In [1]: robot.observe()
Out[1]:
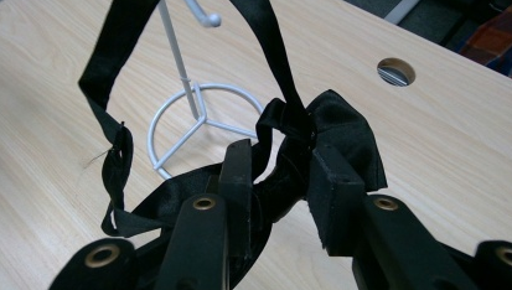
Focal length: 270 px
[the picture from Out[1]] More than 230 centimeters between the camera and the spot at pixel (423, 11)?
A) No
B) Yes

A

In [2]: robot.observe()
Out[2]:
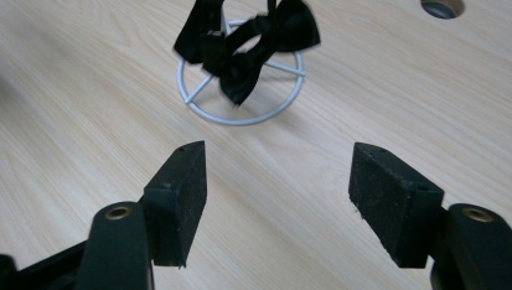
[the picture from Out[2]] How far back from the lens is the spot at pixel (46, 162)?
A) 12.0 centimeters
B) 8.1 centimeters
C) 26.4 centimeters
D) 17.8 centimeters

C

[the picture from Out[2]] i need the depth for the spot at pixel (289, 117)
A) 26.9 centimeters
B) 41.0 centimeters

A

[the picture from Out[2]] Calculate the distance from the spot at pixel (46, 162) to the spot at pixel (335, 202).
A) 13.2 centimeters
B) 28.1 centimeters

B

